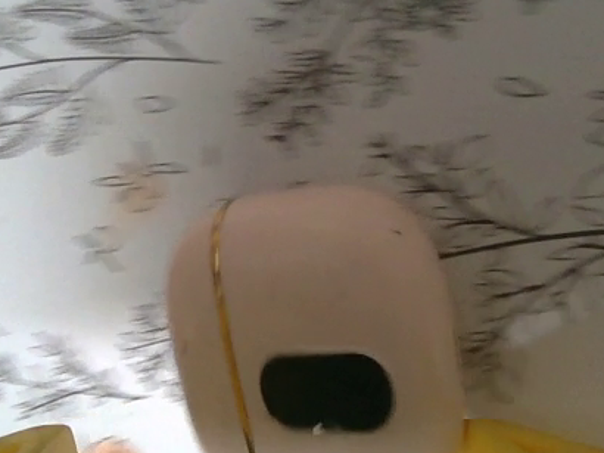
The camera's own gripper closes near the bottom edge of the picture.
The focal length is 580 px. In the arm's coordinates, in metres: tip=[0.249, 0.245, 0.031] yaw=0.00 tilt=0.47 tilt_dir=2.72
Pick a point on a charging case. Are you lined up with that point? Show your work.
Charging case: pixel (329, 410)
Where the gripper would land: (266, 449)
Offset right in the image ≈ 0.011 m
Offset up in the image ≈ 0.011 m
Image right, in the arm's axes = (cos(yaw), sin(yaw)) = (cos(0.00), sin(0.00)) = (1.000, 0.000)
Image up, in the arm's axes = (-sin(yaw), cos(yaw)) = (0.000, 1.000)
Move = offset right × image right + offset up × image up = 0.011 × (1.000, 0.000) + 0.011 × (0.000, 1.000) = (0.011, 0.011) m
Target = tip + move = (0.249, 0.245) + (0.011, 0.011) = (0.260, 0.256) m
Length of the move = √(0.011² + 0.011²) = 0.016 m
Lined up (within 0.02 m)? 0.016 < 0.02, so yes
